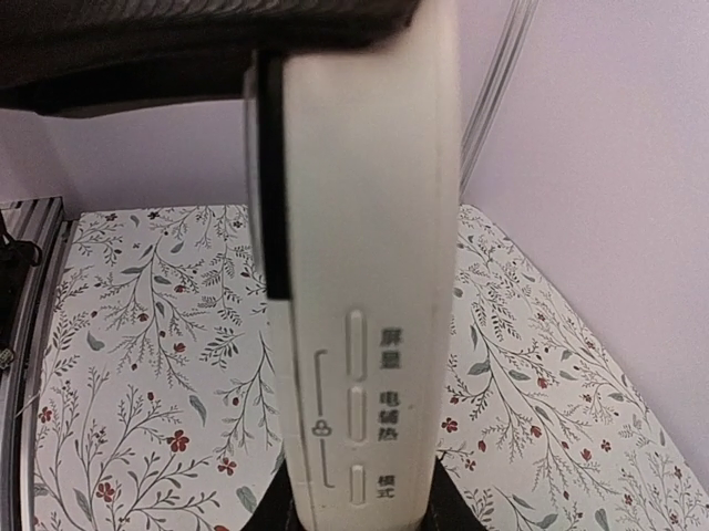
The distance between the camera and the spot at (68, 313) comes out to 31.6 centimeters.
Taking depth into account, the spot at (68, 313) and the spot at (675, 301) are 74.3 centimeters apart.
The picture puts the spot at (112, 339) at a depth of 31.4 centimeters.
As the crow flies, the spot at (379, 75) to the spot at (127, 502) is 31.7 centimeters.
The estimated distance from the spot at (112, 339) to the spot at (208, 132) is 31.9 centimeters.
Measured from the camera, the spot at (208, 132) is 49.2 centimeters away.
From the camera's viewpoint, the farther of the spot at (379, 75) and the spot at (127, 502) is the spot at (127, 502).
Looking at the spot at (675, 301) and the spot at (606, 113), what sits nearer the lens is the spot at (675, 301).
